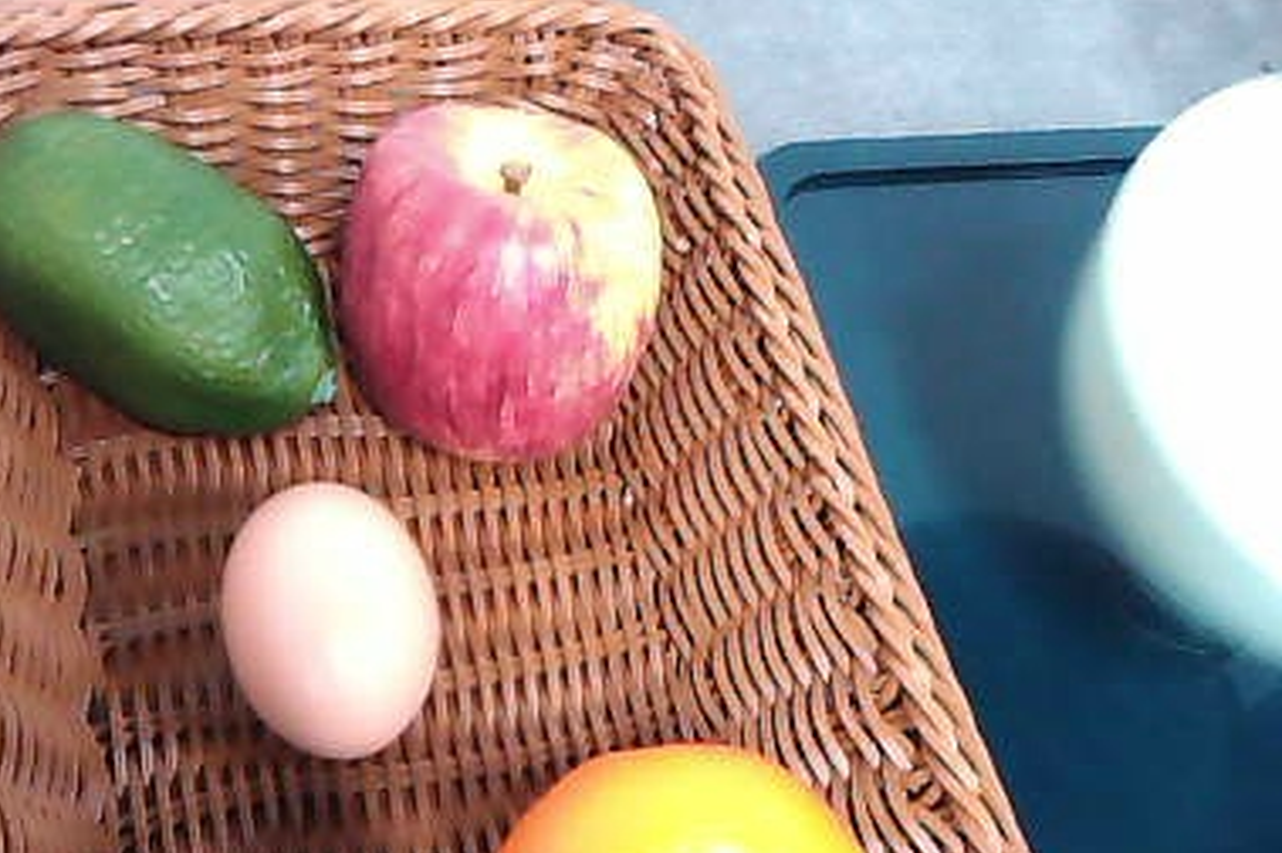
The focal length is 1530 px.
Check whether the red-yellow apple at x=502, y=258 measures more than 10 cm from side to side.
A. Yes
B. No
B
To grasp the egg, what opening width is needed?
A. 2.0 cm
B. 4.2 cm
B
